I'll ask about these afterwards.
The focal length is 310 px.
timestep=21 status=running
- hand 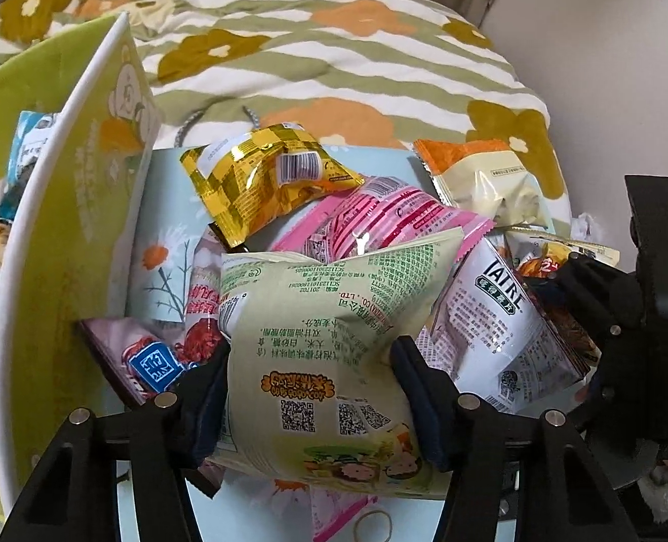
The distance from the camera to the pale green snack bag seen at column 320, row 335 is 8.7 centimeters.
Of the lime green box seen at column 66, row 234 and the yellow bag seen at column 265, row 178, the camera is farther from the yellow bag.
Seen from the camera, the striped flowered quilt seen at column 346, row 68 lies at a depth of 56.5 centimeters.
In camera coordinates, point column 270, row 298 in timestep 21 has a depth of 9.8 centimeters.
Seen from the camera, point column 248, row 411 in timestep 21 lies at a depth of 8.4 centimeters.
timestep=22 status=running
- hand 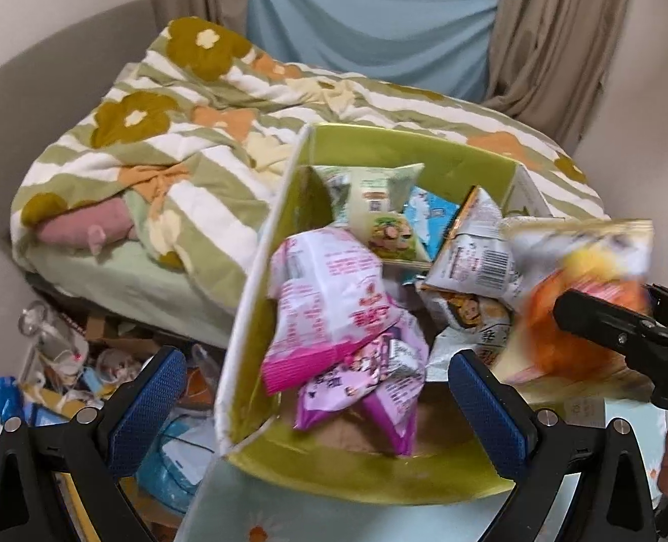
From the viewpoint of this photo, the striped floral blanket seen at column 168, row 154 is 60.0 centimeters away.
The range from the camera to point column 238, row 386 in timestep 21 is 8.6 centimeters.
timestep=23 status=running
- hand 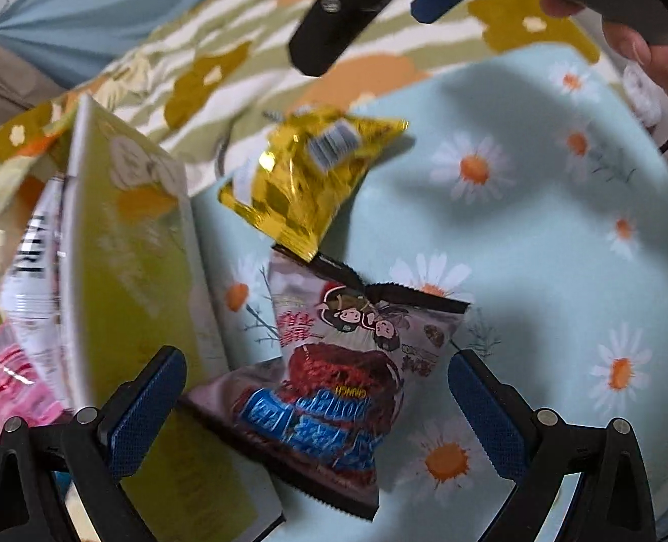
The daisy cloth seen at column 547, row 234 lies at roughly 17.3 centimeters from the camera.
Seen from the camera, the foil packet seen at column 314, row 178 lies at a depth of 18.3 centimeters.
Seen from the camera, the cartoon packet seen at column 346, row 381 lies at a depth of 12.9 centimeters.
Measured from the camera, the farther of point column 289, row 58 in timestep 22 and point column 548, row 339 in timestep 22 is point column 289, row 58 in timestep 22.
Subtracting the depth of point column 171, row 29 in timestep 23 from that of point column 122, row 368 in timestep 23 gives -53.5 centimeters.
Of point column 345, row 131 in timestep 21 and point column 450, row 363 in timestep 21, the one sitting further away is point column 345, row 131 in timestep 21.
